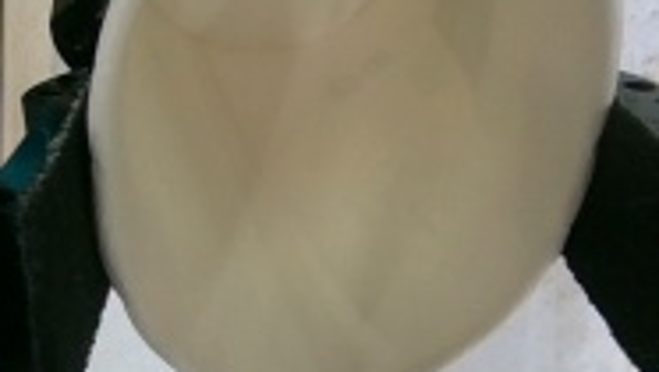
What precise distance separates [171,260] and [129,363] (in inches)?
4.82

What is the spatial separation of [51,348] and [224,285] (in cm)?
3.1

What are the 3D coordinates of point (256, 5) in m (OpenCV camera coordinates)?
(-0.014, -0.034, 0.143)

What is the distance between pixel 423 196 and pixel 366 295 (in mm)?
18

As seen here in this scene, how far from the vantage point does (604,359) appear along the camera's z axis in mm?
226

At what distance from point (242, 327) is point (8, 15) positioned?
0.15 m

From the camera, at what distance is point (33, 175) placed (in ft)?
0.24

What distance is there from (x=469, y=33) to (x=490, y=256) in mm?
33

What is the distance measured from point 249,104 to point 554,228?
0.192 feet

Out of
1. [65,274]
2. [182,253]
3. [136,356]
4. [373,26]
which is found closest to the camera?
[65,274]

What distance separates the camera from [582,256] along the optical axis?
104 mm

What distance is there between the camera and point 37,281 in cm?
7.2

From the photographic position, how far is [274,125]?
0.13 m

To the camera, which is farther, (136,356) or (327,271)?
(136,356)

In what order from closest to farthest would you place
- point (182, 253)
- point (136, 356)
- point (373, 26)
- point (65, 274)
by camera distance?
point (65, 274), point (182, 253), point (373, 26), point (136, 356)

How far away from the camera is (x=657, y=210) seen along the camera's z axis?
0.09 m

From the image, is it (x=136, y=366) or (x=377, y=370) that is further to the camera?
(x=136, y=366)

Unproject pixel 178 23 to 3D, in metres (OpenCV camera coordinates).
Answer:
(-0.029, -0.031, 0.146)

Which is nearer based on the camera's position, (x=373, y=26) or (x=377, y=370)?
(x=377, y=370)

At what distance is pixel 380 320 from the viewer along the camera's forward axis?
0.11 meters

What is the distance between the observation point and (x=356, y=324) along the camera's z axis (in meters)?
0.11

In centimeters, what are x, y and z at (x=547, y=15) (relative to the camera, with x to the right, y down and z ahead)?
(2.8, -2.2, 9.9)

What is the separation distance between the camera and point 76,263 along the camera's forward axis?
0.270 feet
